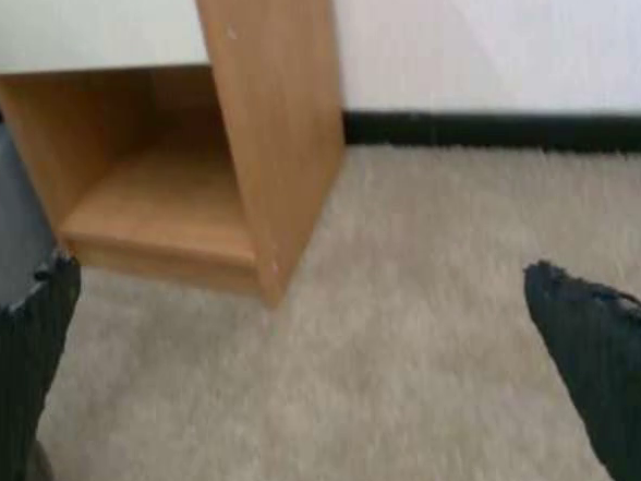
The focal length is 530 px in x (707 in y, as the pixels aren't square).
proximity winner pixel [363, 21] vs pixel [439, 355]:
Pixel [439, 355]
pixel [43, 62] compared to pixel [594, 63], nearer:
Pixel [43, 62]
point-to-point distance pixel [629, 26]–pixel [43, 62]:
75.8 centimeters
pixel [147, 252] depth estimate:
78.4 centimeters
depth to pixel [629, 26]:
73.8 centimeters
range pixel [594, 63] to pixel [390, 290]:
36.3 centimeters
